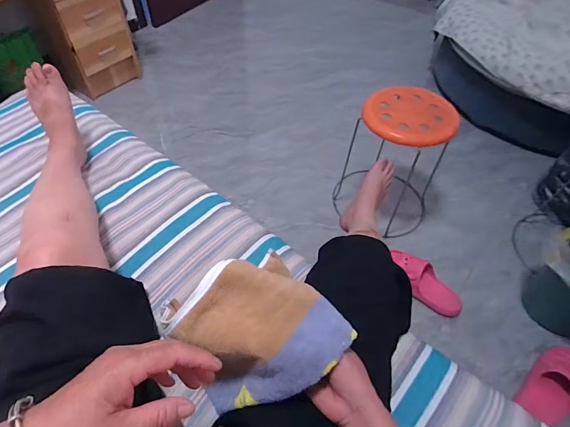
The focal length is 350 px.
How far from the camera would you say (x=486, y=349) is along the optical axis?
1132 millimetres

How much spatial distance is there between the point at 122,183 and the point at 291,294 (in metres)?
0.517

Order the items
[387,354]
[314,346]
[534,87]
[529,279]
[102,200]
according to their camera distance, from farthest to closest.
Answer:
[534,87] > [529,279] > [102,200] > [387,354] > [314,346]

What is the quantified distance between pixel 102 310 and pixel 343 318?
0.320 m

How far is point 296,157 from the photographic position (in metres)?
1.655

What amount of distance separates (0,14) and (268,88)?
1521 millimetres

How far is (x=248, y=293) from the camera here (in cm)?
40.4

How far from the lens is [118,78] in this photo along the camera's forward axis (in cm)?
193.6

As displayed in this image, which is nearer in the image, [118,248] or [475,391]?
[475,391]

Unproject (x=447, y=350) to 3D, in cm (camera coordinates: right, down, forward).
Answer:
(53.1, 45.3, 121.8)

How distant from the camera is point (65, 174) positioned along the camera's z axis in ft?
2.072

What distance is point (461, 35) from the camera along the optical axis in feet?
6.635

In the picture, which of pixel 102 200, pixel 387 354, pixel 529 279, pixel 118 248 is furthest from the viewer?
pixel 529 279

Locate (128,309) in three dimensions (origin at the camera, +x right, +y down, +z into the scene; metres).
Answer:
(-0.233, 0.142, 0.497)

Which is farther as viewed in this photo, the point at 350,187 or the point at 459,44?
the point at 459,44

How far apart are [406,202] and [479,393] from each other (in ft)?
3.492

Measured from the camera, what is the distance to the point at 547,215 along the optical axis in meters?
1.568

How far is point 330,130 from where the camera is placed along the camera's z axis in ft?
5.922

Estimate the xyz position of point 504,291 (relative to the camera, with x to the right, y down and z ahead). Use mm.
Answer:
(748, 268, 1291)

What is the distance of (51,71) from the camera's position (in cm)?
69.4

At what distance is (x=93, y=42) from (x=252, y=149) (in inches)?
39.41

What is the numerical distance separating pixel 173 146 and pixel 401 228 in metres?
1.072

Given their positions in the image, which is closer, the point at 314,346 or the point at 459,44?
the point at 314,346
